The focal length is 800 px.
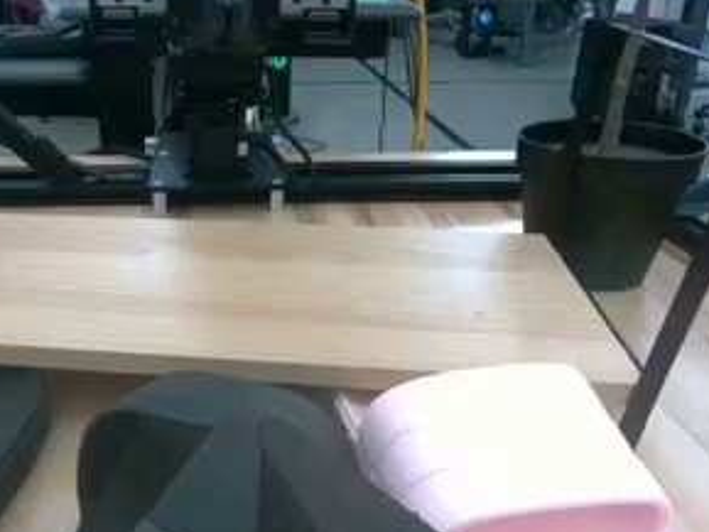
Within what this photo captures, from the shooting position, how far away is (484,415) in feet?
1.058

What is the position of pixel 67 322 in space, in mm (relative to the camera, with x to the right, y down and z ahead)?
(-148, 29, 392)

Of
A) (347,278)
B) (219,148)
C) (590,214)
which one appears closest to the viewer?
(347,278)

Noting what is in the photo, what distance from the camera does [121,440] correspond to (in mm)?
282

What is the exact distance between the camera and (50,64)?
1051 mm

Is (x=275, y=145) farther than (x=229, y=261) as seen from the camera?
Yes

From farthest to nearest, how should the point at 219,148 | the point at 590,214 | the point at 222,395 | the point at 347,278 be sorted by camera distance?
the point at 219,148 > the point at 590,214 > the point at 347,278 > the point at 222,395

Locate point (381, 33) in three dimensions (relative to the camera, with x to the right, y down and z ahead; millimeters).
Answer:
(28, -295, 1054)

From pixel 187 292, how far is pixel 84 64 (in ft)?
2.420

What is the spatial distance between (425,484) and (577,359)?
0.133 meters

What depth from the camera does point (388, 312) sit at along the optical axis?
0.432 m

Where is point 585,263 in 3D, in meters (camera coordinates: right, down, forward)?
(0.153, -0.001, 0.590)

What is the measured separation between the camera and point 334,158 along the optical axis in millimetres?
836

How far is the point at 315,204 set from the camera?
0.741 m

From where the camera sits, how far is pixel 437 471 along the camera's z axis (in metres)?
0.302

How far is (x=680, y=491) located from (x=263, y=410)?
0.667ft

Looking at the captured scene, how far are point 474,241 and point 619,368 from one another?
0.538ft

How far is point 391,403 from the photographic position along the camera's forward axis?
33.5 centimetres

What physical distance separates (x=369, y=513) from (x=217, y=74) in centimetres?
66.6

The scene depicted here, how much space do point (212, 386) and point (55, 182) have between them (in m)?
0.451

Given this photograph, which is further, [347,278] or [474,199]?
[474,199]

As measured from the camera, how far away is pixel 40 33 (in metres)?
1.092
